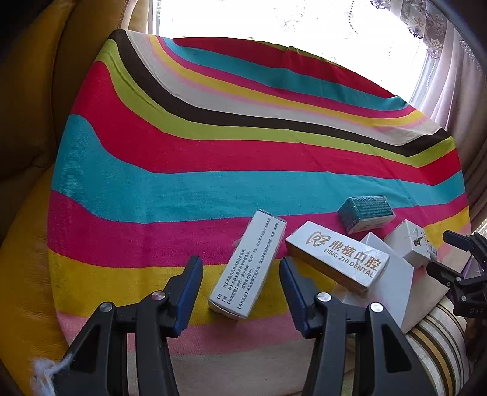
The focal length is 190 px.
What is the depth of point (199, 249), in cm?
14.5
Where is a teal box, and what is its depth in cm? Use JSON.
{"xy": [365, 213], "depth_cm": 15.2}
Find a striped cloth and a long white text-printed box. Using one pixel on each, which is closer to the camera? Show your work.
Striped cloth: at (212, 170), depth: about 20.3 cm
Long white text-printed box: at (248, 268), depth: about 10.6 cm
Comparison: 10.6 < 20.3
Answer: long white text-printed box
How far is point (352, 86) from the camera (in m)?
0.425
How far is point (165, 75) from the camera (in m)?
0.237
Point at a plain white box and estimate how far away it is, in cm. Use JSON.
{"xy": [392, 274], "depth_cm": 10.7}
